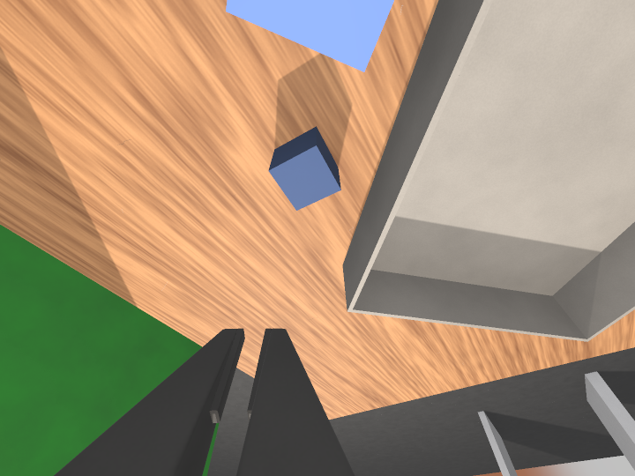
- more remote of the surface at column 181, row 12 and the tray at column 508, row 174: tray at column 508, row 174
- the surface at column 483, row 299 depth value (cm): 22
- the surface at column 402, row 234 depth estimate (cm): 20
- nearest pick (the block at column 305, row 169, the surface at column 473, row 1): surface at column 473, row 1
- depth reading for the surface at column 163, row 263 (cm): 22
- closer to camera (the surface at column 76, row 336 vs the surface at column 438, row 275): surface at column 438, row 275
